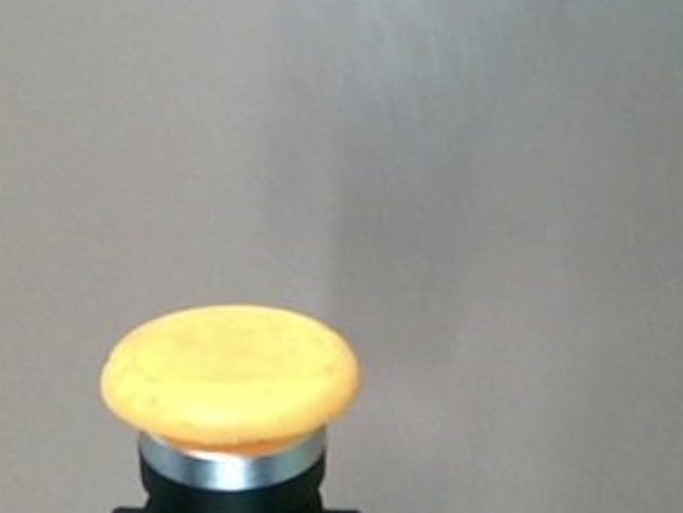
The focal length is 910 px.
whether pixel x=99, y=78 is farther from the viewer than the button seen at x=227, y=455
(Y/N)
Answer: Y
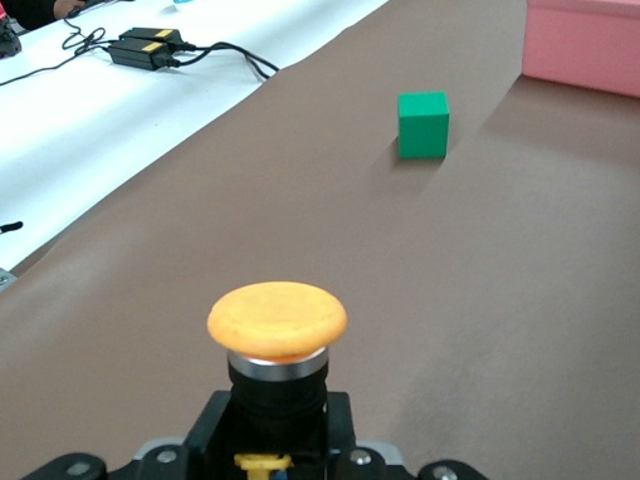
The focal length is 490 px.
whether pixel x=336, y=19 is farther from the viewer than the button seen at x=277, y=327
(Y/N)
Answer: Y
